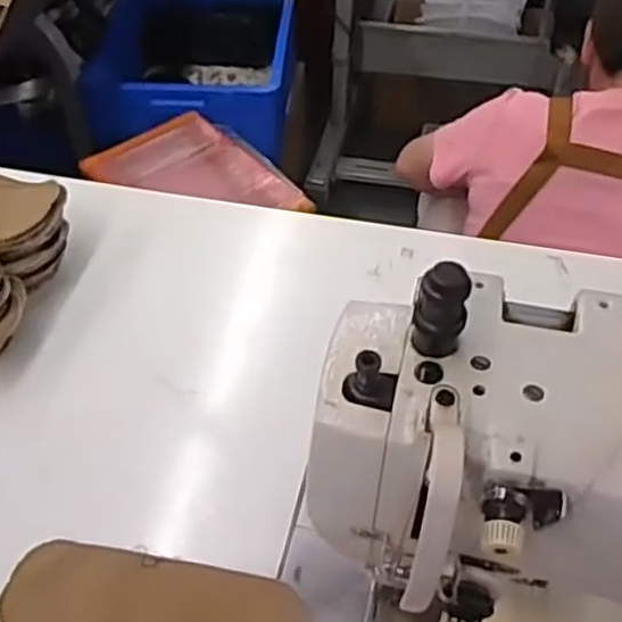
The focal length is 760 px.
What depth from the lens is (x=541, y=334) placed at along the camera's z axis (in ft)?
1.042

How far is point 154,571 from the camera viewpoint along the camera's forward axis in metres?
0.457

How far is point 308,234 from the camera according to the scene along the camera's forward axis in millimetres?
678

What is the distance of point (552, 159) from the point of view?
98.7cm

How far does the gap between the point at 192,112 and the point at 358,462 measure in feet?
3.675

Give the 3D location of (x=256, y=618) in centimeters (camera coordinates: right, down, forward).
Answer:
(-3.3, 18.4, 43.8)

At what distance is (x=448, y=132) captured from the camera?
3.706 ft

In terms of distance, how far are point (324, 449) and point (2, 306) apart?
1.174ft

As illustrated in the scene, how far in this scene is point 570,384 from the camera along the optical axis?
0.963ft

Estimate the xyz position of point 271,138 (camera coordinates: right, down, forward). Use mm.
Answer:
(-74, -299, 1369)

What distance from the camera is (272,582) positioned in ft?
1.470

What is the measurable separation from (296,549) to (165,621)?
92 millimetres

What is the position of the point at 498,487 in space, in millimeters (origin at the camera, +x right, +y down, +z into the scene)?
(67, 65, 275)

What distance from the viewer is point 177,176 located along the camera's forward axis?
1.218 meters

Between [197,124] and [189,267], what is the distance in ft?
2.349

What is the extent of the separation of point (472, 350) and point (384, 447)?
5.3 centimetres

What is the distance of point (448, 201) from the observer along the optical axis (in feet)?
4.206
